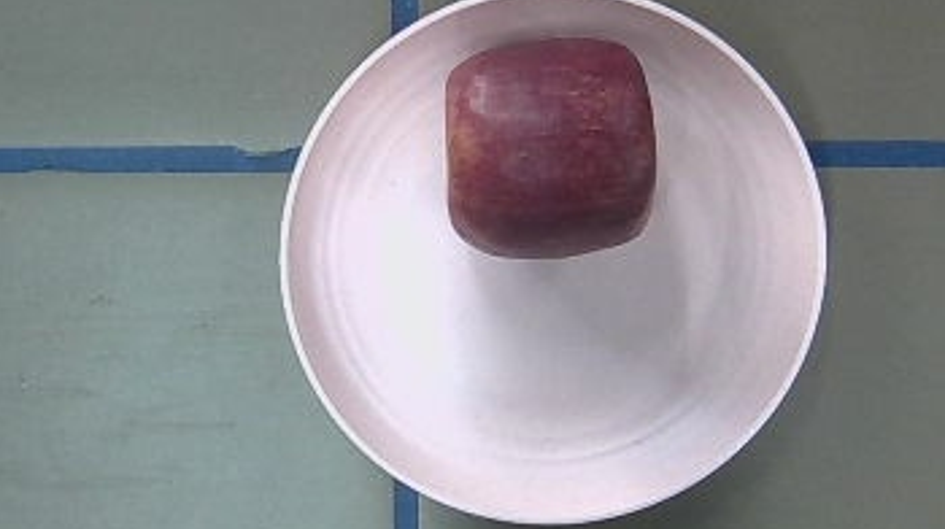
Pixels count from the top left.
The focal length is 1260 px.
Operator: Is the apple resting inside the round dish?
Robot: Yes, the apple is resting inside the round dish.
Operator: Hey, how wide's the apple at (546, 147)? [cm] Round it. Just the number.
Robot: 7
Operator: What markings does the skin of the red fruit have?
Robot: The skin has faint lighter streaks and small specks.
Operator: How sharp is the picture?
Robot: The picture is a little soft and grainy, without much fine detail.
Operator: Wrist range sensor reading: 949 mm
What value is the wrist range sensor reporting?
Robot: The wrist range sensor is reporting 949 mm.
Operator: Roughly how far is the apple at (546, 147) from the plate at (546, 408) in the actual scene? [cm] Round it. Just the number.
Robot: 13
